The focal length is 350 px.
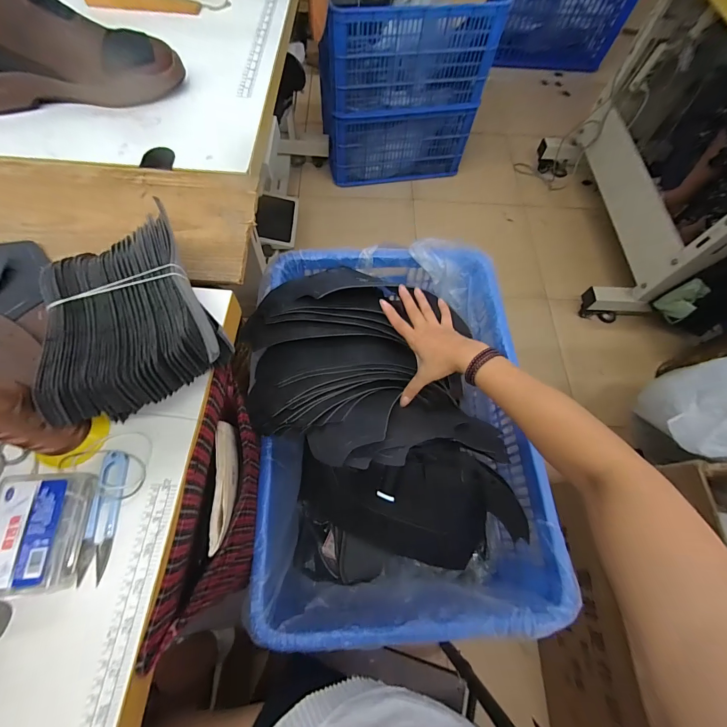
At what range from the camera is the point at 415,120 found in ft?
4.414

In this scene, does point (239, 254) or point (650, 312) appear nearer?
point (239, 254)

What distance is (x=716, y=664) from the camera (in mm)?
168

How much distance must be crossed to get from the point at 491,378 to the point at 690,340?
125.5 centimetres

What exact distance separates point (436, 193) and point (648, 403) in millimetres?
1244

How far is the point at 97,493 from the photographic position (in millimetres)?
301

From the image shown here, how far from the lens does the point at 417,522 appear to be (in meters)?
0.537

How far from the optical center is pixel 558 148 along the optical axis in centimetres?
146.0

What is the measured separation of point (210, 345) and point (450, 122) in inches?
59.20

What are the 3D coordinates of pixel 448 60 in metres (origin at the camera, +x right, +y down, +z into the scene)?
(0.285, -1.019, 1.178)

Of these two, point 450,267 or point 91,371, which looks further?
point 450,267

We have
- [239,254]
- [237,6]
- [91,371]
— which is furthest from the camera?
[237,6]

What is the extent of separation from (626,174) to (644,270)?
1.167 ft

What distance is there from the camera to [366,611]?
45.5cm

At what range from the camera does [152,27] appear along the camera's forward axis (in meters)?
0.566

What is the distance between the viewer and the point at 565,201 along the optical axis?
1.549 m

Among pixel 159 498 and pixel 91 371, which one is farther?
pixel 159 498

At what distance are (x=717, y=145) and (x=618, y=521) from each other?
4.846 ft

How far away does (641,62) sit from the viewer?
1195 millimetres

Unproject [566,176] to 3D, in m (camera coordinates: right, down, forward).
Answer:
(0.880, -0.811, 1.519)

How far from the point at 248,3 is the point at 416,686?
131.1 centimetres

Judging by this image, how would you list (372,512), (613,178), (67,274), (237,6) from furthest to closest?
1. (613,178)
2. (237,6)
3. (372,512)
4. (67,274)

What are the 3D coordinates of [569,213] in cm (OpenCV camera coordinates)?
(83.6, -61.2, 142.6)
